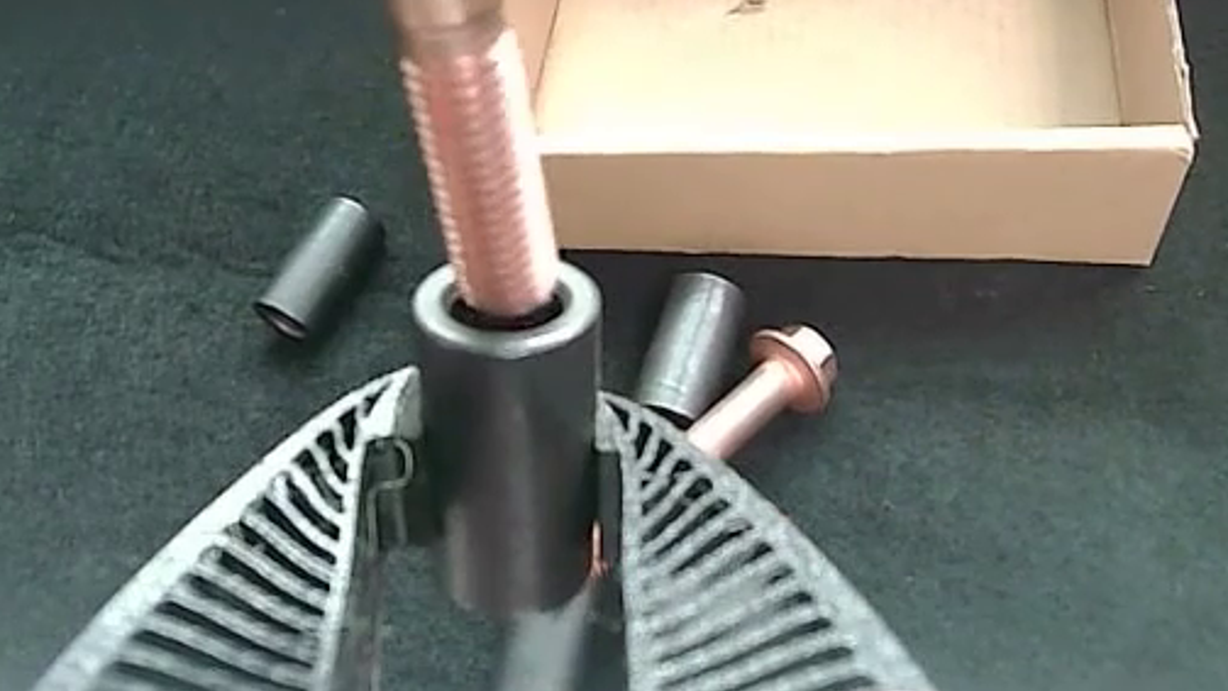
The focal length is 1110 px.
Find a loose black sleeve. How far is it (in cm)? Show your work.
Location: (316, 272)
Edge pixels: (280, 336), (368, 210)
Apparent span = √((368 - 280)² + (336 - 210)²) = 154 px
Physical span ≈ 4.1 cm
Distance from the camera = focal length × physical span / apparent span = 1110 × 4.1 / 154 = 29.6 cm
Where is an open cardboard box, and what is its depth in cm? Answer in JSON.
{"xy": [863, 201], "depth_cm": 25.8}
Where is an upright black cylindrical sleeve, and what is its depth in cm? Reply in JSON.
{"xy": [509, 474], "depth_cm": 11.6}
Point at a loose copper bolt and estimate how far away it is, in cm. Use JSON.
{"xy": [772, 379], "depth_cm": 24.8}
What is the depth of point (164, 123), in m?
0.365
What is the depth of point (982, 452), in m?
0.237
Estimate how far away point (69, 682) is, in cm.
8.3
